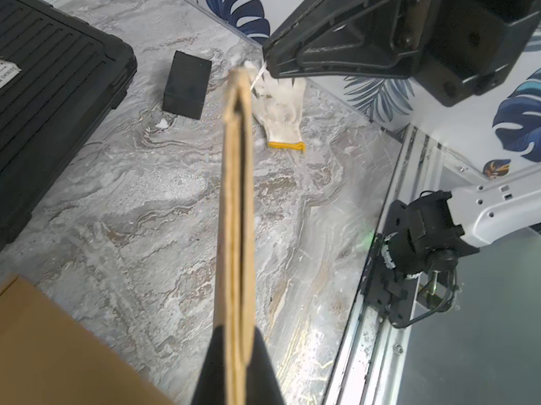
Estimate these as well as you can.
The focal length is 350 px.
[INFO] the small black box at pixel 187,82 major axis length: 11.1 cm.
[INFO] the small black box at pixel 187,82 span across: 6.9 cm.
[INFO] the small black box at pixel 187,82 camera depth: 61.0 cm.
